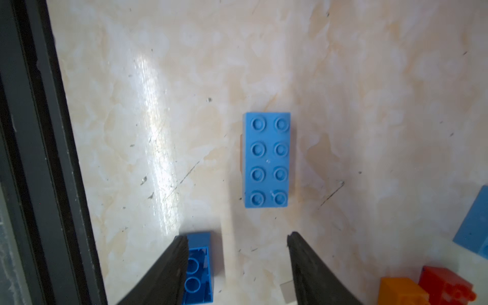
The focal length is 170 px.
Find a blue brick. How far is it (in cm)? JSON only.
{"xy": [267, 127], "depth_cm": 11.8}
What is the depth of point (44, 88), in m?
0.140
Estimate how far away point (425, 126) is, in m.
0.170
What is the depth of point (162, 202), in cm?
15.5
